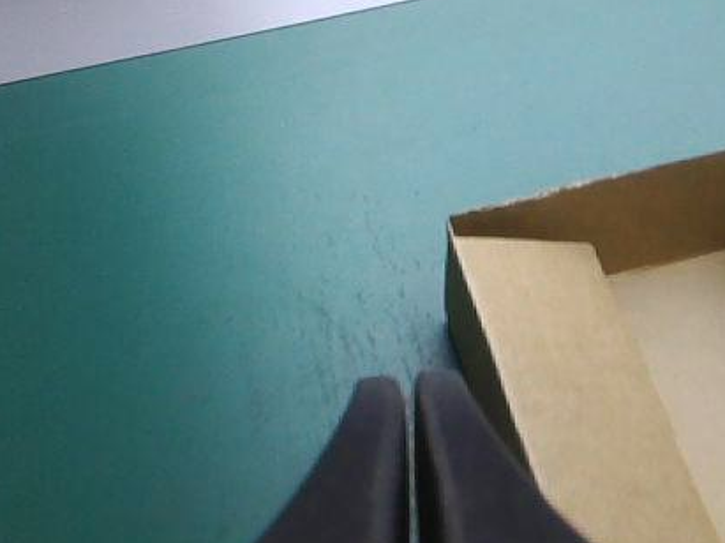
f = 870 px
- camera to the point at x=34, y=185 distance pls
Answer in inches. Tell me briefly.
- I'd estimate 24.4 in.
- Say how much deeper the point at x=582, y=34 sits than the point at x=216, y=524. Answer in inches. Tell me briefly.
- About 6.2 in.
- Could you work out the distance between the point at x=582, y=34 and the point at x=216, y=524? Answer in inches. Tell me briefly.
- Close to 17.3 in.
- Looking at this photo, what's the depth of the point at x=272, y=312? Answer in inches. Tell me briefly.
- The depth is 22.1 in.
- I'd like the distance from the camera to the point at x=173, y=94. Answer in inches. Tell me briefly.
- Maybe 25.7 in.
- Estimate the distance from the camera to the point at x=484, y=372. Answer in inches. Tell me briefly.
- Maybe 17.9 in.
